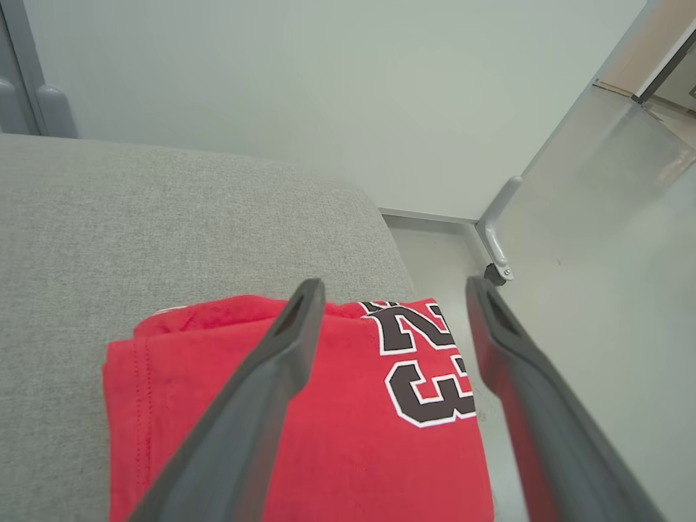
<question>What's the z-distance of the floor at (643, 327) from the camera, in inches?</question>
<answer>43.1in</answer>
<question>Which is farther from the spot the photo was taken from, the point at (554, 334) or the point at (165, 400)?</question>
<answer>the point at (554, 334)</answer>
<question>Estimate the distance from the camera to the point at (695, 212). I need it in inches.</question>
<answer>73.9in</answer>
<question>How far does the point at (682, 142) sit from the floor at (643, 327), in inches?</question>
<answer>113.1in</answer>
